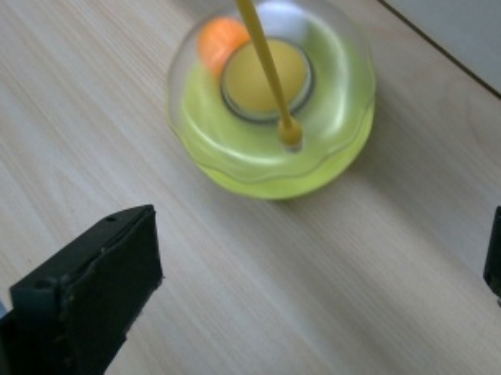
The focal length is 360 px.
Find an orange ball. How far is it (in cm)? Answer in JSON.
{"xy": [225, 36], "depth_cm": 14.4}
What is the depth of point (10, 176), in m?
0.203
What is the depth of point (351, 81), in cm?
14.3
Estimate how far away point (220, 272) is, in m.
0.178
